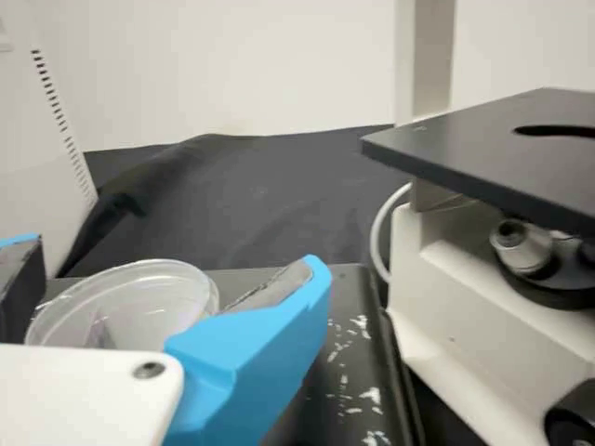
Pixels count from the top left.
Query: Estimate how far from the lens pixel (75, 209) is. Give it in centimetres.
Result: 53.3cm or so.
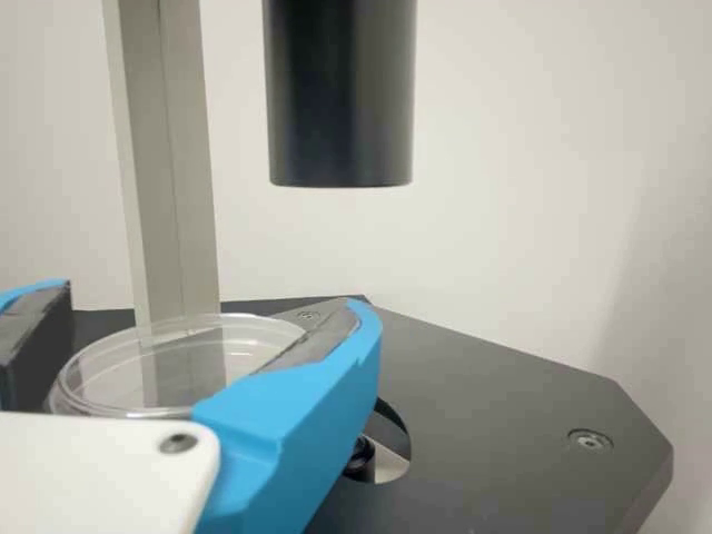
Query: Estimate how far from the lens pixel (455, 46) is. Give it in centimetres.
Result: 59.2cm or so.
